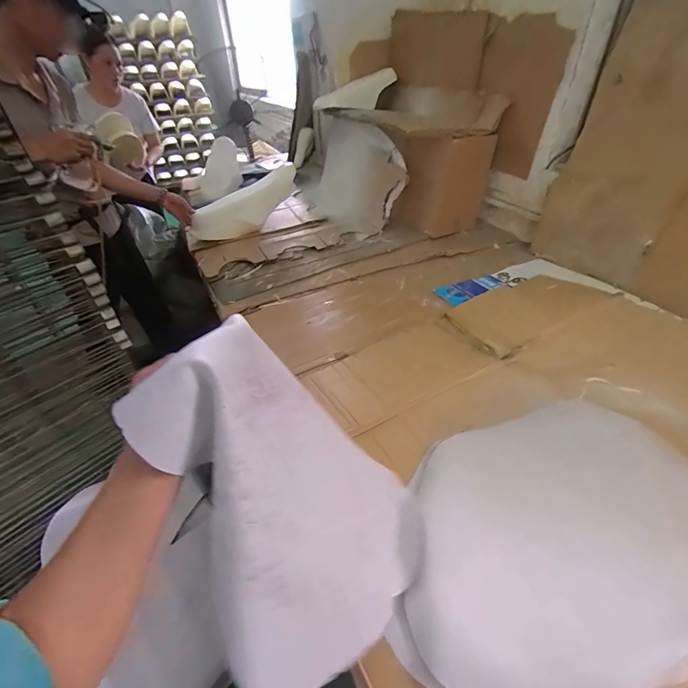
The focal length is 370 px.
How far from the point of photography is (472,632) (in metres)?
0.511

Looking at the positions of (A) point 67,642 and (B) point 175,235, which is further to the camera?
(B) point 175,235

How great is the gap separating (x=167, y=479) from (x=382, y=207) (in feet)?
4.763

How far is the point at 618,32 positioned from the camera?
109.7 cm

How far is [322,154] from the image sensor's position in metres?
2.069

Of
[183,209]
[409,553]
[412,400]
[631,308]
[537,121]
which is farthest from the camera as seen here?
[183,209]

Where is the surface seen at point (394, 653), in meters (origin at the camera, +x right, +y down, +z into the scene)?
(0.066, 0.409, 0.492)

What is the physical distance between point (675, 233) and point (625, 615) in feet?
3.228

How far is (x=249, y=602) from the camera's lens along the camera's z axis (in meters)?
0.317

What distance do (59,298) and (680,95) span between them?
60.90 inches

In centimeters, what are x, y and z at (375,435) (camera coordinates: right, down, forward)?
(6.3, 18.6, 76.2)

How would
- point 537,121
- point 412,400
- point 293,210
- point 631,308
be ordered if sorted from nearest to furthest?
point 412,400, point 631,308, point 537,121, point 293,210

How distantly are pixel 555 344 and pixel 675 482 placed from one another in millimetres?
386

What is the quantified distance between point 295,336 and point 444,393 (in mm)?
465

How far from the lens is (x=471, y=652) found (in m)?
0.492

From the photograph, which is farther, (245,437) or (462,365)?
(462,365)

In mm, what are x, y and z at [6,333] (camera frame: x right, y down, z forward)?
(-665, -21, 735)

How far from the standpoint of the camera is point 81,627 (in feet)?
0.970

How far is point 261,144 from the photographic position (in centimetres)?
259.6

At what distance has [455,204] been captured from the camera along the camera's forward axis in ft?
5.256

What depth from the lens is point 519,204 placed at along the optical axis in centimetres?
146.8

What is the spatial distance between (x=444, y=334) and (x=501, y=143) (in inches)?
36.66
